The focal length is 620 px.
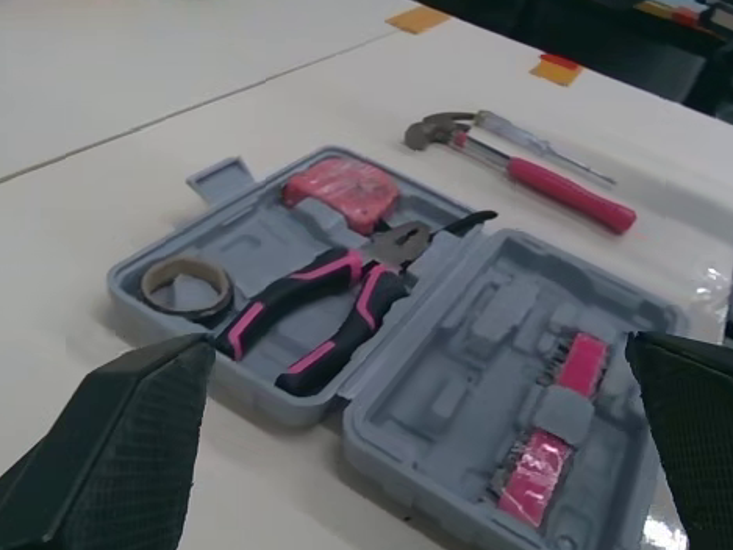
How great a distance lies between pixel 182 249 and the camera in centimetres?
29.9

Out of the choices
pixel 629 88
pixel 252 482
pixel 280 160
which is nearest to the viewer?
pixel 252 482

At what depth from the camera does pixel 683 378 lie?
8.5 cm

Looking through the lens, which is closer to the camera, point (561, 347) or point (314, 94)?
point (561, 347)

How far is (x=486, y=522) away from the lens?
0.209 metres

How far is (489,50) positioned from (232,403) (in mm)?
588

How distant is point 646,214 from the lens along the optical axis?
47.3cm

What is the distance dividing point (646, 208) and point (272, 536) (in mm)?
394

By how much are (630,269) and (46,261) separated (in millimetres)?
346

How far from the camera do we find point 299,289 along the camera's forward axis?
0.946 feet

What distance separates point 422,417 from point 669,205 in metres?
0.346

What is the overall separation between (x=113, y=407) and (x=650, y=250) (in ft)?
1.410

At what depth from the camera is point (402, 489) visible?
0.724ft

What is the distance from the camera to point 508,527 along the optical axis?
209mm

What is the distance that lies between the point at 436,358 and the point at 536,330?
66mm

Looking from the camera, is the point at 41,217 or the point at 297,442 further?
the point at 41,217

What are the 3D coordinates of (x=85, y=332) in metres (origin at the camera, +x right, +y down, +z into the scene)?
(-0.121, 0.025, 0.266)

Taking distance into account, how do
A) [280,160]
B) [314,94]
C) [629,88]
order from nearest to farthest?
[280,160], [314,94], [629,88]

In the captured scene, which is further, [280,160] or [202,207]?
[280,160]

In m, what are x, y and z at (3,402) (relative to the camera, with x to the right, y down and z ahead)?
(-0.138, 0.048, 0.231)

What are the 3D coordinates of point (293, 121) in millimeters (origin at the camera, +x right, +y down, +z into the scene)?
(-55, -115, 469)

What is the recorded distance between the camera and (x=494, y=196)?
0.446 metres

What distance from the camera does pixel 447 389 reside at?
10.56 inches
